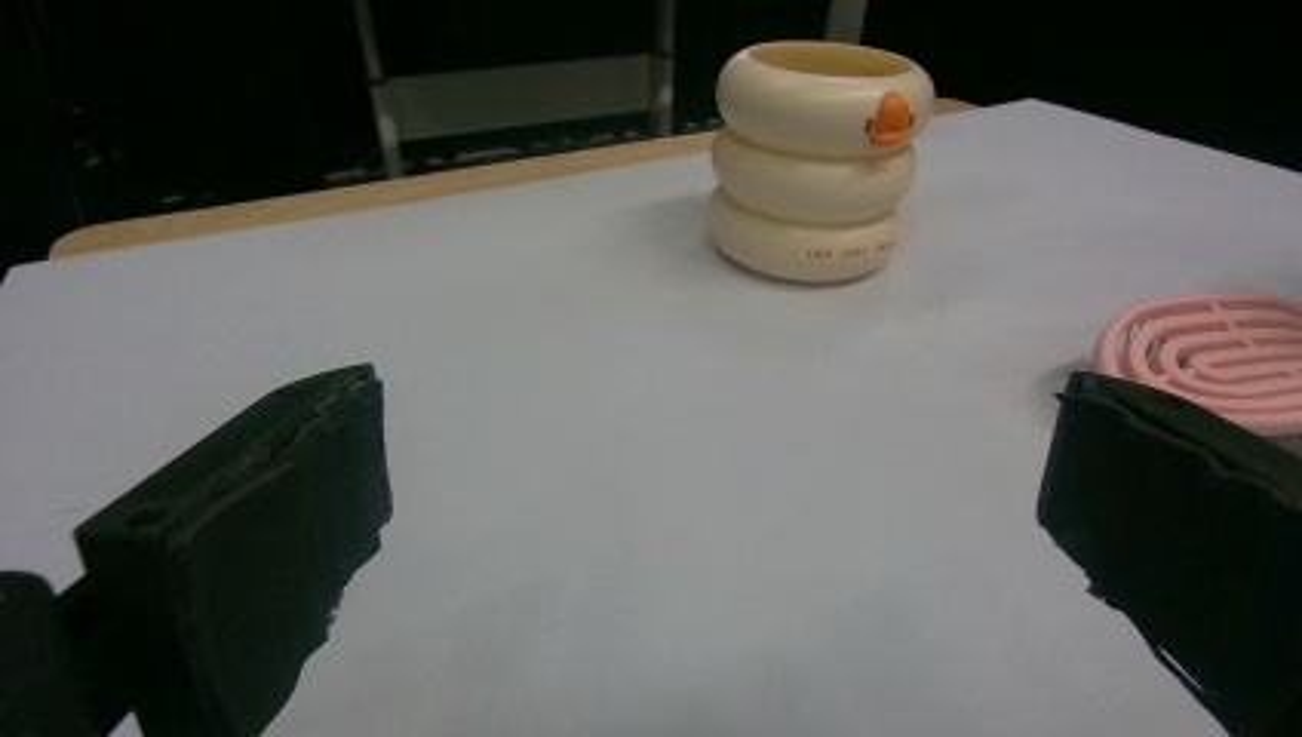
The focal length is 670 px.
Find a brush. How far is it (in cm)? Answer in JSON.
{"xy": [1214, 348], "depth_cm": 24.9}
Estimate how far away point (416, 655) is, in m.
0.175
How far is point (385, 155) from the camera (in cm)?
161.9
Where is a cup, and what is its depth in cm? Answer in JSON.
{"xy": [824, 164], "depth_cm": 30.1}
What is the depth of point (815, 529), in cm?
21.2
